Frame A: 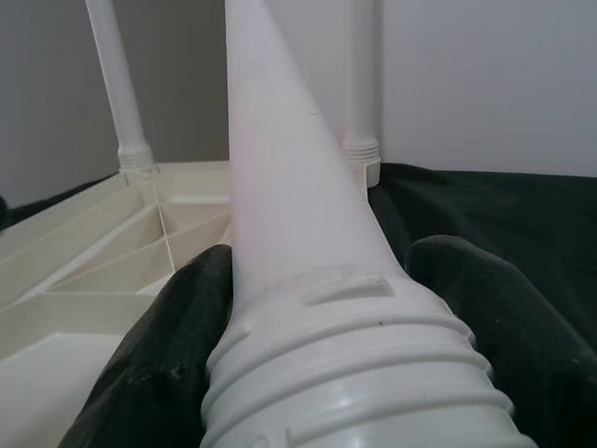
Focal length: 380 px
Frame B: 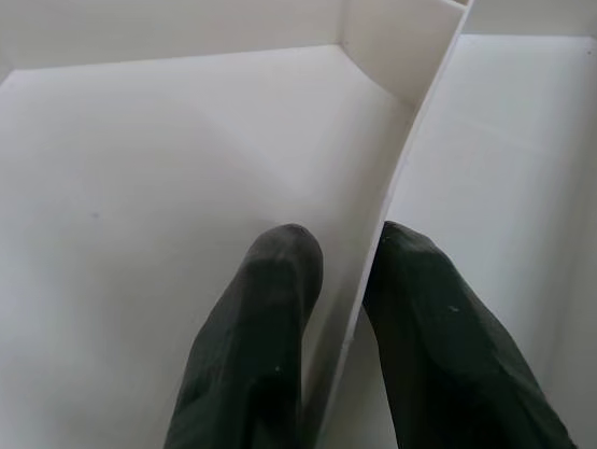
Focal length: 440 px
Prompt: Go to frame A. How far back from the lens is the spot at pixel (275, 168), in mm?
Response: 90

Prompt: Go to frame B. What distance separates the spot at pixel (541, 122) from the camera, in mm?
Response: 147

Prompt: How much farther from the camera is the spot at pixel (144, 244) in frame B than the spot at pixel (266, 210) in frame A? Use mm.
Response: 43

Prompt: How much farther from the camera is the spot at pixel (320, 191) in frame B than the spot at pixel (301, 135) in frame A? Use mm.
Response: 33

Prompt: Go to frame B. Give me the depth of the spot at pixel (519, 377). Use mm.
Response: 60

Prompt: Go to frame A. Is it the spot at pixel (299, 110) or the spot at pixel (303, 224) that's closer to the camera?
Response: spot at pixel (303, 224)

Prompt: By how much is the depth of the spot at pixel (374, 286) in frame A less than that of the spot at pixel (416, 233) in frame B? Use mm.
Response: 21

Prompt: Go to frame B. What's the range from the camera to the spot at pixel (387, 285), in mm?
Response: 76

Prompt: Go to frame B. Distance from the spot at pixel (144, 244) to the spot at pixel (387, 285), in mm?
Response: 78

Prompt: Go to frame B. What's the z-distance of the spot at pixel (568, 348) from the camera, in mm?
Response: 108

